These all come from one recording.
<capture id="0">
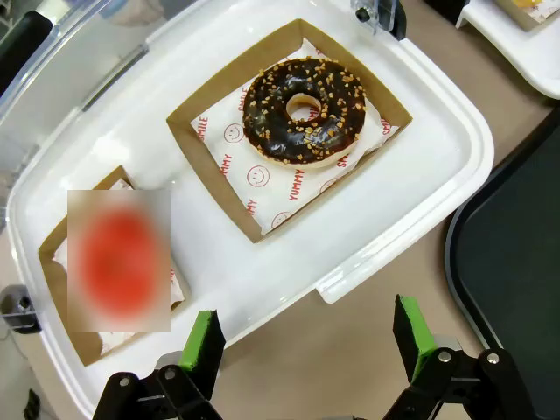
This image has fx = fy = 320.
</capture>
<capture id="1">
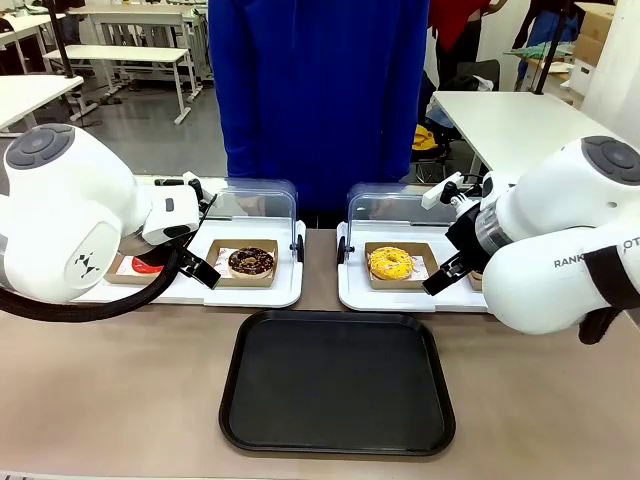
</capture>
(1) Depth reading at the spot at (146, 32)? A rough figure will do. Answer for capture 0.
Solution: Somewhere near 27 cm.
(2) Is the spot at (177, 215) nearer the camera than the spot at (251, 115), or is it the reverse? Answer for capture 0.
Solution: Pretty sure it's the spot at (251, 115).
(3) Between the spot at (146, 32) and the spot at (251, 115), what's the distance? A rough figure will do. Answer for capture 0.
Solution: Somewhere around 17 cm.
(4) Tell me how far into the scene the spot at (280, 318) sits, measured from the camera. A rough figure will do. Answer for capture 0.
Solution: 24 cm or so.
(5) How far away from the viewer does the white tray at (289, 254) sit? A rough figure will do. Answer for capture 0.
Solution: About 24 cm.
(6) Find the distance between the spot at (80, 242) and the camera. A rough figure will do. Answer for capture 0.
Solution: Looks like 24 cm.
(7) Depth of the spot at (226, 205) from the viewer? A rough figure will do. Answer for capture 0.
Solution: The camera is 23 cm from the spot at (226, 205).
